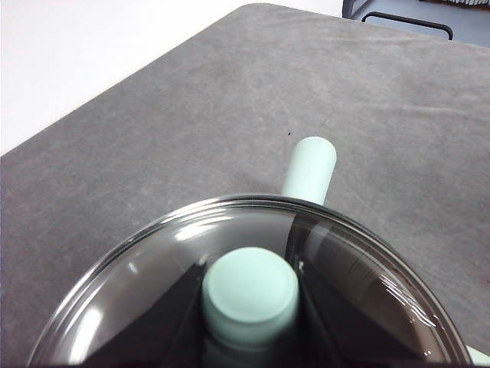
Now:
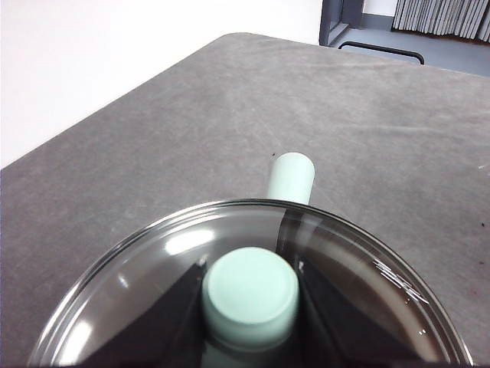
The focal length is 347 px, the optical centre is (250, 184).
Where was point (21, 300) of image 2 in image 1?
[43, 271]
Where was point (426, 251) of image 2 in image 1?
[441, 237]
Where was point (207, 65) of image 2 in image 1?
[224, 38]
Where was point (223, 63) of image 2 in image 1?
[240, 36]
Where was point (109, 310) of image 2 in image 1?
[123, 291]
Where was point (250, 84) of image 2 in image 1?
[268, 59]
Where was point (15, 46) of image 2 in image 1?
[32, 19]
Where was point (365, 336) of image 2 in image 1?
on the gripper
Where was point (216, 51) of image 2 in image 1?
[234, 23]
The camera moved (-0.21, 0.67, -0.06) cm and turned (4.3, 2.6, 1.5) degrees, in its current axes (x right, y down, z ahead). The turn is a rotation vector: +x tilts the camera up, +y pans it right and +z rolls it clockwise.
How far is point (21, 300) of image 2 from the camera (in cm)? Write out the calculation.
Match in image 1: (43, 271)
Lens distortion: small
Without the rotation = (43, 271) rotated by (-4.3, -2.6, -1.5) degrees = (19, 308)
Parallax in y = 308 - 300 = 8 px, too small to triangulate
Depth by eye ≈ 30.6 cm
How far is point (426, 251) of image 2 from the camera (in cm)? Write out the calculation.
Match in image 1: (441, 237)
Lens distortion: small
Without the rotation = (441, 237) rotated by (-4.3, -2.6, -1.5) degrees = (425, 258)
Parallax in y = 258 - 251 = 7 px, too small to triangulate
Depth by eye ≈ 33.9 cm
